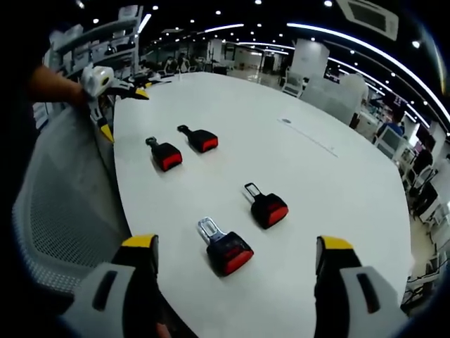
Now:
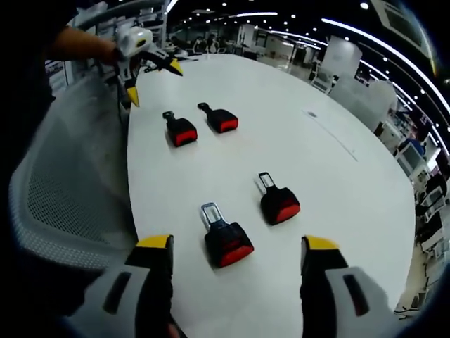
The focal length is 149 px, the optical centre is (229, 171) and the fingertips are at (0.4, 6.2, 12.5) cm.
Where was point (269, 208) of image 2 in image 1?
[260, 214]
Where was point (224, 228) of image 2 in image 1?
[222, 239]
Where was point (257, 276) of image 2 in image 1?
[261, 277]
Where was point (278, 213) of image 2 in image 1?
[268, 217]
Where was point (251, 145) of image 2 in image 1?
[233, 160]
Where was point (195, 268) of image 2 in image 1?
[202, 280]
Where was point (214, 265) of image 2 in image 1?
[220, 274]
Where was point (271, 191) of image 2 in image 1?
[258, 199]
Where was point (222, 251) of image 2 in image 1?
[225, 260]
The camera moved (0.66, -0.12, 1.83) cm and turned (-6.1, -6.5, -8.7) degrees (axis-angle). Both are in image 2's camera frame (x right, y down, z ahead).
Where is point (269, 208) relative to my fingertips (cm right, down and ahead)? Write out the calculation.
In image 1: (260, 214)
Lens distortion: small
Corrected for the turn = (260, 214) rotated by (6.1, 6.5, 8.7) degrees = (271, 204)
Disparity in y = 204 − 208 = -4 px, too small to triangulate
Depth ≈ 20.0 cm
Right of the camera ≈ 5.7 cm
Down from the camera ≈ 5.2 cm
Offset = (right, down, depth) − fingertips = (5.7, 5.2, 20.0) − (0.4, 6.2, 12.5) = (5.3, -1.0, 7.5) cm
Between the fingers? no
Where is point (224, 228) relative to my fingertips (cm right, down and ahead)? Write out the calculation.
In image 1: (222, 239)
Lens distortion: small
Corrected for the turn = (222, 239) rotated by (6.1, 6.5, 8.7) degrees = (230, 220)
Disparity in y = 220 − 228 = -8 px, too small to triangulate
Depth ≈ 17.1 cm
Right of the camera ≈ -0.6 cm
Down from the camera ≈ 6.9 cm
Offset = (right, down, depth) − fingertips = (-0.6, 6.9, 17.1) − (0.4, 6.2, 12.5) = (-1.0, 0.7, 4.6) cm
Between the fingers? no
